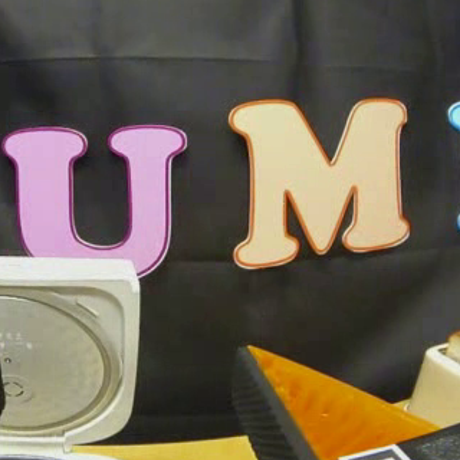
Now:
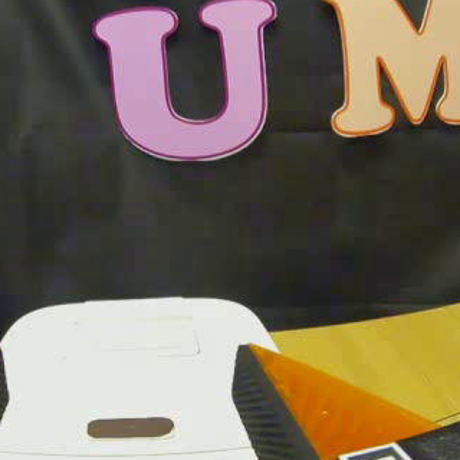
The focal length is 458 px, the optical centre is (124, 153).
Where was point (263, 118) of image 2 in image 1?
[165, 248]
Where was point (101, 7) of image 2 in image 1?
[12, 122]
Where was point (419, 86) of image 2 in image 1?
[326, 218]
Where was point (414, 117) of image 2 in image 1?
[319, 247]
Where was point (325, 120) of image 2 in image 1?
[228, 251]
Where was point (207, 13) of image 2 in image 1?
[117, 140]
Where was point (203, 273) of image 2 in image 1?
hidden
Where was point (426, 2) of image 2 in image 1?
[342, 130]
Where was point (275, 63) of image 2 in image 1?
[181, 195]
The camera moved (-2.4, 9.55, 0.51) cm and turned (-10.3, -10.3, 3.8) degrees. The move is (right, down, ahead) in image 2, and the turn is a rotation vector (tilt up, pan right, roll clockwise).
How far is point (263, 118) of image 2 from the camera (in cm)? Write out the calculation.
Match in image 1: (165, 248)
Lens distortion: too large to triangulate
Estimated depth ≈ 72.7 cm
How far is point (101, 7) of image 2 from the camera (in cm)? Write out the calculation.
Match in image 1: (12, 122)
Lens distortion: too large to triangulate
Estimated depth ≈ 77.8 cm
